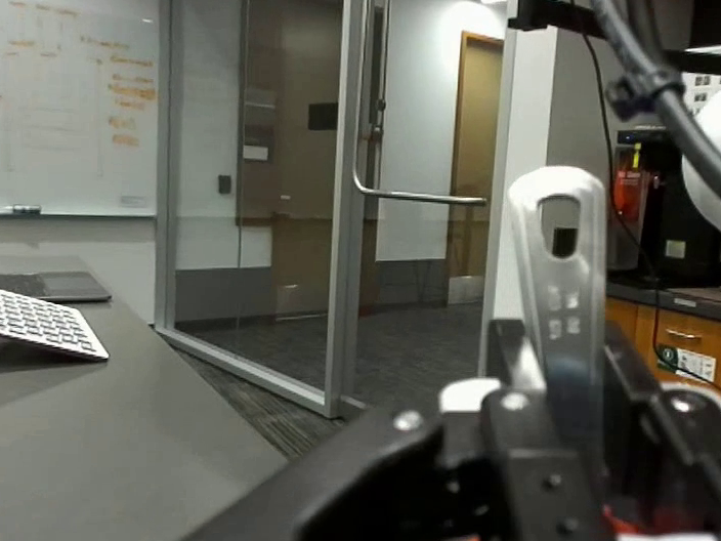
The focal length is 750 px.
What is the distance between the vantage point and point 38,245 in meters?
4.52

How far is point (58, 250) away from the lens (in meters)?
4.59

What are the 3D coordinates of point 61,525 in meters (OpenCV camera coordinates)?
(-0.196, 0.169, 0.511)

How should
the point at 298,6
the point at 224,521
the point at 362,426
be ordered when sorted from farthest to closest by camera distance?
the point at 298,6 > the point at 362,426 > the point at 224,521

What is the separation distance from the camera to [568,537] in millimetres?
85

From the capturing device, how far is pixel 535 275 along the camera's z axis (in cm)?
15.3

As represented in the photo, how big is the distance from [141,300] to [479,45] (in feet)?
8.66

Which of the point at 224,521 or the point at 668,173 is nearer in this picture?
the point at 224,521

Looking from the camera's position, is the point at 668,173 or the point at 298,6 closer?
the point at 668,173

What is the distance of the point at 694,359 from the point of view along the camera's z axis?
2.06 meters

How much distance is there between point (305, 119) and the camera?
4345 mm

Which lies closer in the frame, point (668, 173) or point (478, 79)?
point (668, 173)

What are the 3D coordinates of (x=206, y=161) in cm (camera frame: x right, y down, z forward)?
(-96.7, -69.0, 490.0)

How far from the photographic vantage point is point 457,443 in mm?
122

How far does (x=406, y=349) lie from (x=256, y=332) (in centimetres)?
135.2

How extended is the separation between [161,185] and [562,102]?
3.08 m

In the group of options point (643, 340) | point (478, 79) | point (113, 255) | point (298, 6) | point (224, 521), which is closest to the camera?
point (224, 521)

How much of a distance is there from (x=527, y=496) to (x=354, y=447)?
1.15 inches

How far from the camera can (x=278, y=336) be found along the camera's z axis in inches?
180.03

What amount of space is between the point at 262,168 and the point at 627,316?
2.94 m

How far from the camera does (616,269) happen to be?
2502 millimetres

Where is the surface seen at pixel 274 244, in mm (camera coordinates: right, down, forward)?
(-520, -159, 4708)

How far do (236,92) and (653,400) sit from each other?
4.81m
